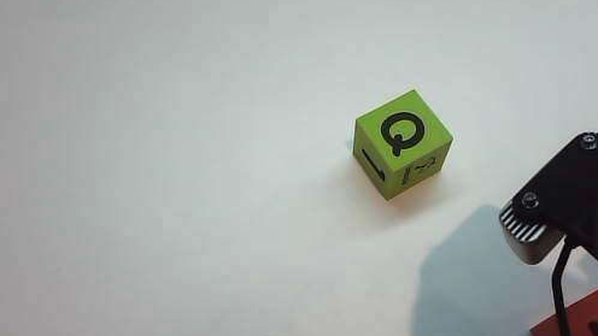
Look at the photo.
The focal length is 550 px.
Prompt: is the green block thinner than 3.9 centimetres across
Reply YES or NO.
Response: NO

